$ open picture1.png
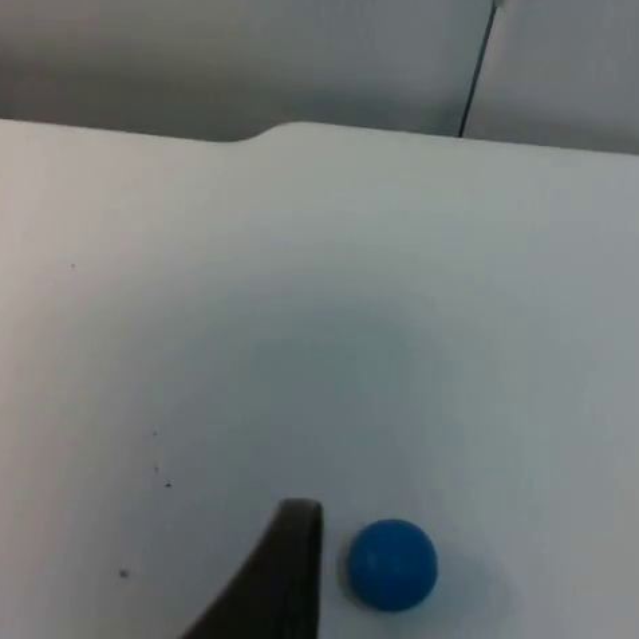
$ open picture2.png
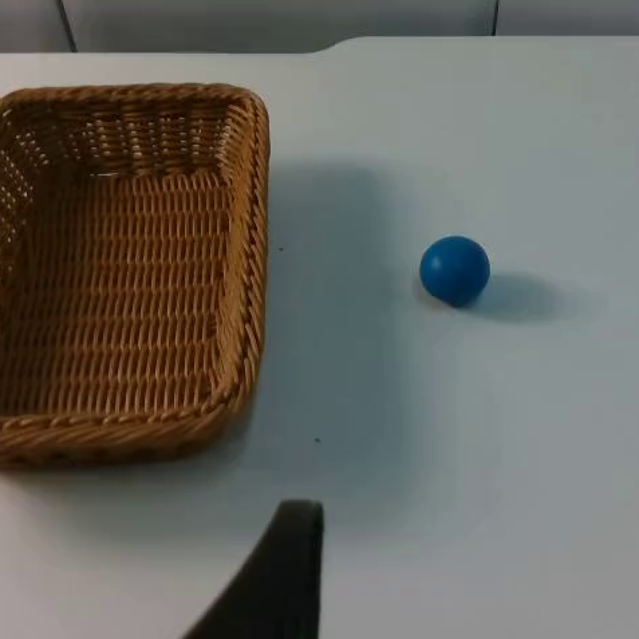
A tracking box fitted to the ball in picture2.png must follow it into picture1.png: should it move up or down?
Down.
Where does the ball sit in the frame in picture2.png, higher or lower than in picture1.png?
Higher.
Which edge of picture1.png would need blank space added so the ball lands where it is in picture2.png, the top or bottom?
Bottom.
